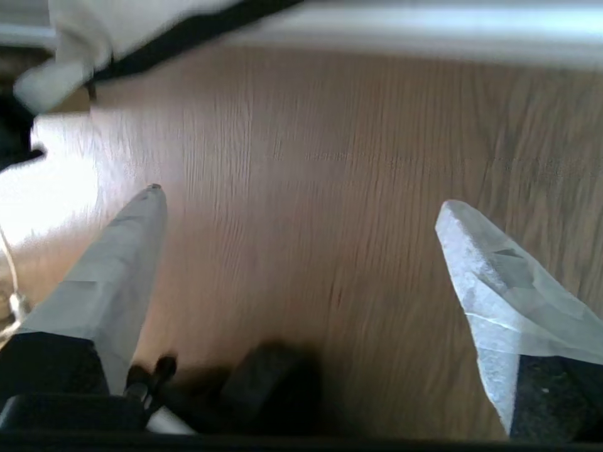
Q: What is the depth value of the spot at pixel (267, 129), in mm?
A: It's 439 mm away.
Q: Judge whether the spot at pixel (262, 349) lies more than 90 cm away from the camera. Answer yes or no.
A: No
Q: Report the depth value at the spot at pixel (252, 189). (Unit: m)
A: Its depth is about 0.477 m.
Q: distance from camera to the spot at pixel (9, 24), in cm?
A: Around 44.0 cm.
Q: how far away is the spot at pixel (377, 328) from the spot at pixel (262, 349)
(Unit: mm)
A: Estimated: 184 mm.
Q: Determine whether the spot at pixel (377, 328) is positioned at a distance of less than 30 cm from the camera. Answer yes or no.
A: No
